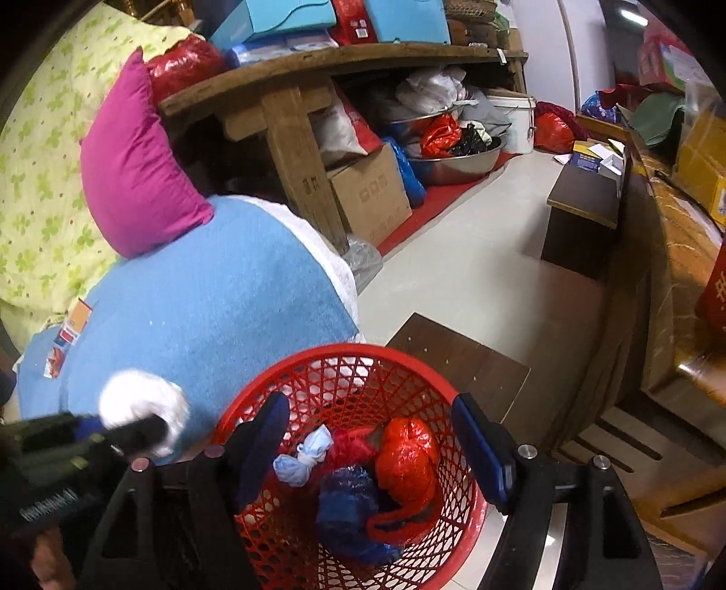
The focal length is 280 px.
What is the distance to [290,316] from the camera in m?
0.281

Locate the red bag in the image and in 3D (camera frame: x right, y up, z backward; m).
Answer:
(409,449), at (0.036, -0.113, -0.221)

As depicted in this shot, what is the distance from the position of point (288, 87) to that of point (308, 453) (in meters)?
0.663

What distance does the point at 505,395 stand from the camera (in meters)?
0.306

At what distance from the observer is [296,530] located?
230 millimetres

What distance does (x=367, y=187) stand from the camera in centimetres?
79.2

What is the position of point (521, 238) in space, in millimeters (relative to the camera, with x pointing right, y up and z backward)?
(507, 268, -795)

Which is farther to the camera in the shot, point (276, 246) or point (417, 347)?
point (417, 347)

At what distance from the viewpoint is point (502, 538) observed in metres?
0.043

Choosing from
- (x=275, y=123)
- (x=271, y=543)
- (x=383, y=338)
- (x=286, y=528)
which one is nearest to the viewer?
(x=271, y=543)

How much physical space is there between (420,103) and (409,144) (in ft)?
0.712

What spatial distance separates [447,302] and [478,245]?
10.30 inches

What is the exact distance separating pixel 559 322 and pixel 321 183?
676 mm

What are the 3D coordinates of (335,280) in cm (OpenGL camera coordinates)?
(-3.7, 4.5, -31.5)

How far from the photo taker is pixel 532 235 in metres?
0.789

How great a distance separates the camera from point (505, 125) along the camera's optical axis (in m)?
1.015

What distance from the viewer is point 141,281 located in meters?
0.347

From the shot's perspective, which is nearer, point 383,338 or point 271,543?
point 271,543
